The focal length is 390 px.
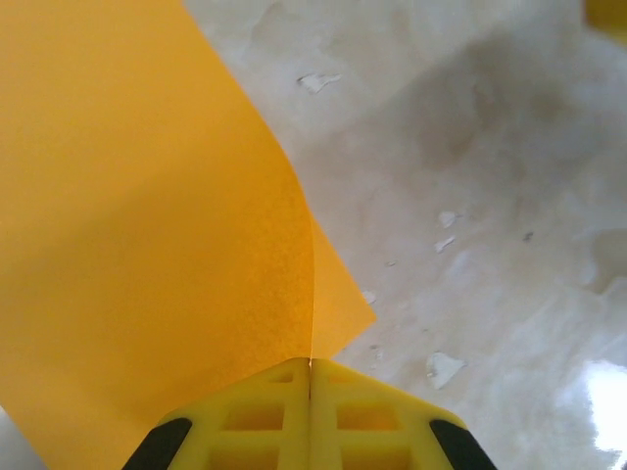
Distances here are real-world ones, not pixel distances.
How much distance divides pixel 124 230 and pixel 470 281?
127 millimetres

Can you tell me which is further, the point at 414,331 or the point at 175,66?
the point at 414,331

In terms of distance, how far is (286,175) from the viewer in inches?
5.11

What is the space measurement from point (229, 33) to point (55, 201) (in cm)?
7.6

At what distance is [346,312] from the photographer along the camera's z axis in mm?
133

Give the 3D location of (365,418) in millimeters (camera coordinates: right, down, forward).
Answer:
(11, 34, 73)

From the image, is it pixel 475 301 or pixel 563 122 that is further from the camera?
pixel 563 122

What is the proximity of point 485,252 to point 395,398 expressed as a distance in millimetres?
105

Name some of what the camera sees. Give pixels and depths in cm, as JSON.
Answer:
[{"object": "sheet", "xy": [148, 196], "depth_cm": 11.4}]

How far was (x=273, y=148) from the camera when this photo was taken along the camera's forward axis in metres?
0.129

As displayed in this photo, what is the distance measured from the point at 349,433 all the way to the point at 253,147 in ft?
0.305

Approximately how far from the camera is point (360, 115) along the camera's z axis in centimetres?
14.2

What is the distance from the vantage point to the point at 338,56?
142 millimetres

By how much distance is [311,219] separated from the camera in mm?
131

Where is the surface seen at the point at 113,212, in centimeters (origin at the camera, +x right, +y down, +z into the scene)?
(-5.6, -0.7, 11.0)

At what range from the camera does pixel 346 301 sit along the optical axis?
0.133m

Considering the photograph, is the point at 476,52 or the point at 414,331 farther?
the point at 476,52

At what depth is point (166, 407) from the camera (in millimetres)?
111
